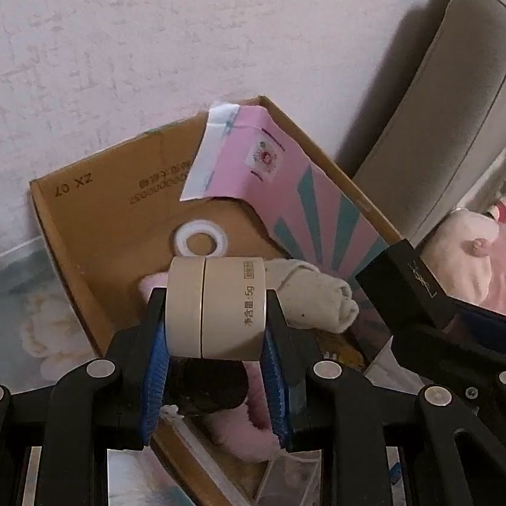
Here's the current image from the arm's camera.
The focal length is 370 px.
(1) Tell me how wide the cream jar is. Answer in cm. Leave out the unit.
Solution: 2.9
